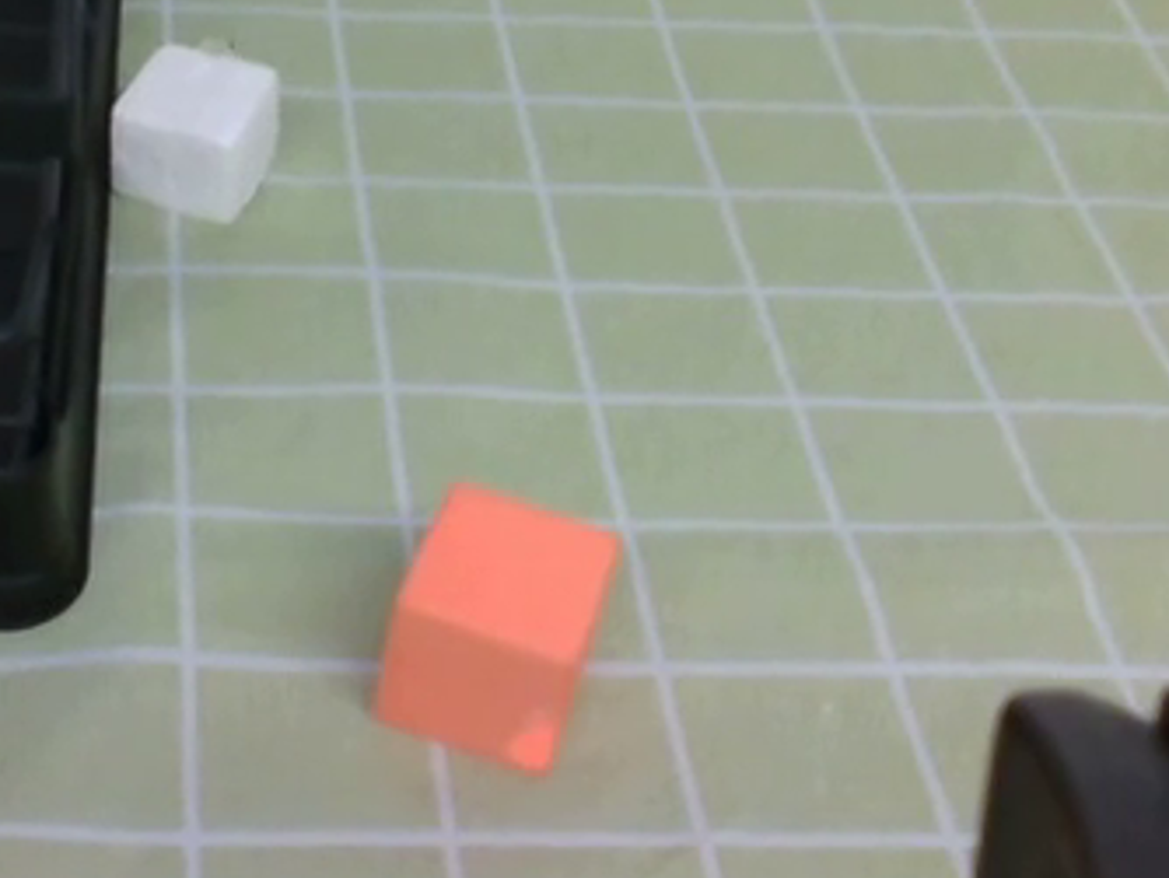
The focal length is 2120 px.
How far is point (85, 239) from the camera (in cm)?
46.4
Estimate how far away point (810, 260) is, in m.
0.520
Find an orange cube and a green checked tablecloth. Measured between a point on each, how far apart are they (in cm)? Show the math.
Orange cube: pixel (502, 624), depth ≈ 38.6 cm
Green checked tablecloth: pixel (866, 197), depth ≈ 54.0 cm
Difference in the image plane ≈ 13.6 cm
Depth difference = 54.0 - 38.6 = 15.4 cm
Total distance = sqrt(difference in the image plane^2 + depth difference^2) = sqrt(13.6^2 + 15.4^2) = 20.5 cm
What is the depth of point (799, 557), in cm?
44.8
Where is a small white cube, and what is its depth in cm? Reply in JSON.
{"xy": [194, 131], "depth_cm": 50.2}
